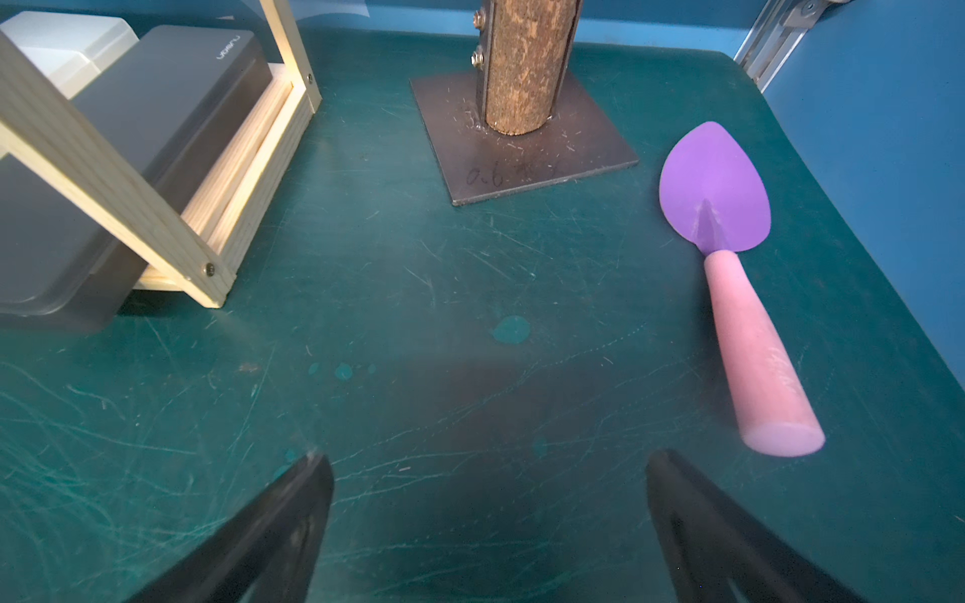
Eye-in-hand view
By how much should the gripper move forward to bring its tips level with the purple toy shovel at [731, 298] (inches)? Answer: 3.8 in.
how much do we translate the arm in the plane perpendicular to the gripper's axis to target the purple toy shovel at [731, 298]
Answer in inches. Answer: 5.1 in right / 0.1 in up.
